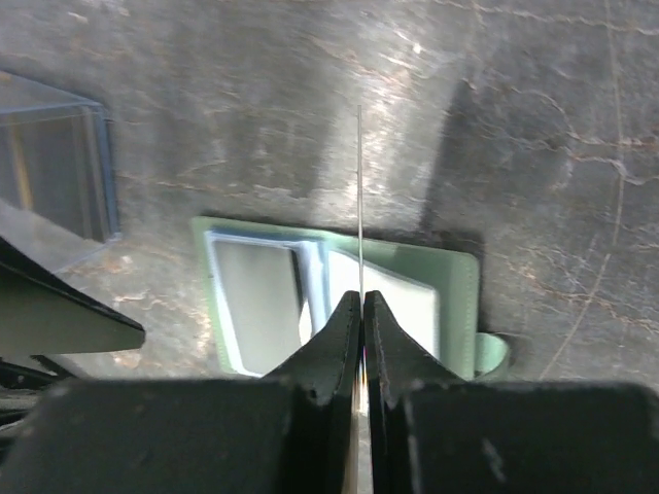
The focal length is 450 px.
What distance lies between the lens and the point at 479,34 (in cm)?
15.1

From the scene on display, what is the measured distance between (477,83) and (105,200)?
23.4 centimetres

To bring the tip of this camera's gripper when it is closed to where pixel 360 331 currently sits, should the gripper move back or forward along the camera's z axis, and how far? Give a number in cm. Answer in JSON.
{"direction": "back", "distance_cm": 4.4}

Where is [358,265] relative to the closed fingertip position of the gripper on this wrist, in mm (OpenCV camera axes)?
(2, -9, 62)

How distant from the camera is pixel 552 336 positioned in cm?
18.0

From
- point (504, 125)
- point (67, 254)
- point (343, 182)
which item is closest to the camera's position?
point (504, 125)

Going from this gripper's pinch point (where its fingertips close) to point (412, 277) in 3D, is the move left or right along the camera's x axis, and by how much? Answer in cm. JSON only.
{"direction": "right", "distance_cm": 2.7}

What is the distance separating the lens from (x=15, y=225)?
1.162 ft

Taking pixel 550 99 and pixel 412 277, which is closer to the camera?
pixel 550 99

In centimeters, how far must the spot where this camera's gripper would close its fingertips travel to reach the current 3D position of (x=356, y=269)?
6.3

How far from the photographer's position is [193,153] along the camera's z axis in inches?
9.37

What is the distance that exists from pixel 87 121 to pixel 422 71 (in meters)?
0.202

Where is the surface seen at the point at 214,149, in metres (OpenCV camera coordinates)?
(-0.057, -0.049, 0.230)

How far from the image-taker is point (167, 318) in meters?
0.309

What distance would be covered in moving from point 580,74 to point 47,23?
0.267 metres

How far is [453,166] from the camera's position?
17.3 centimetres

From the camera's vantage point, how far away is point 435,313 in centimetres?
20.3

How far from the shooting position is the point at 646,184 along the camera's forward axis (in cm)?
14.3

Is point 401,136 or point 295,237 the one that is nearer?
point 401,136

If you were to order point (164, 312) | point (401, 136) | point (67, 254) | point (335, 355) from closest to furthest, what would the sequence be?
point (335, 355) → point (401, 136) → point (164, 312) → point (67, 254)

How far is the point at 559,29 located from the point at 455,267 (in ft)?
0.318

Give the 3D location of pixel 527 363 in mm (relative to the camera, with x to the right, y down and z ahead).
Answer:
(88, 52, 191)

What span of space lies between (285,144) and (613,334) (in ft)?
0.530

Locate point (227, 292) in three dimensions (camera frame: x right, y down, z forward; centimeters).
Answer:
(-5.6, 2.5, 25.2)

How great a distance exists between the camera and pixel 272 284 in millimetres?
233

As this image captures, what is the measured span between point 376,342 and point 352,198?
11.3 cm

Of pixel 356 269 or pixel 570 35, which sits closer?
pixel 570 35
